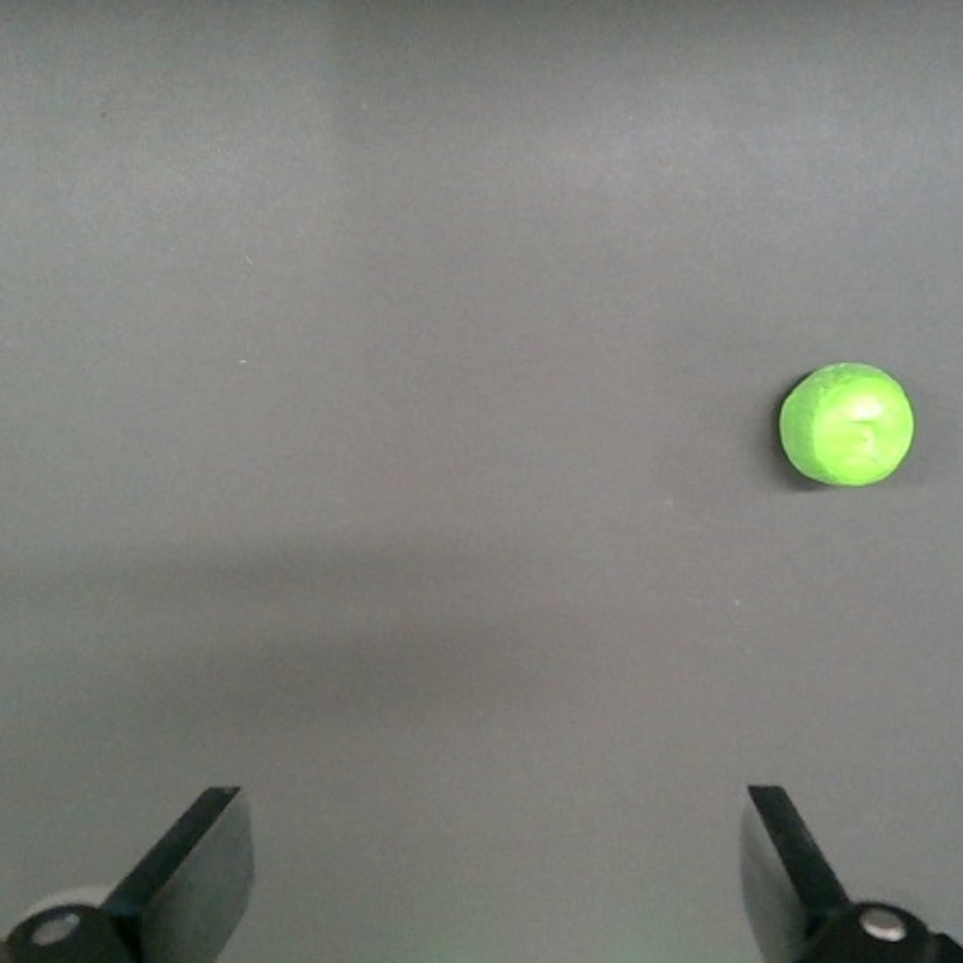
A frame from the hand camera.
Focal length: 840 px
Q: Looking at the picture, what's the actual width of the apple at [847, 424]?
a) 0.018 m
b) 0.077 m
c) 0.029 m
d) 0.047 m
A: b)
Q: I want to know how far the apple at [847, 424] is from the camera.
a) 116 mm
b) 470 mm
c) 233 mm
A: b)
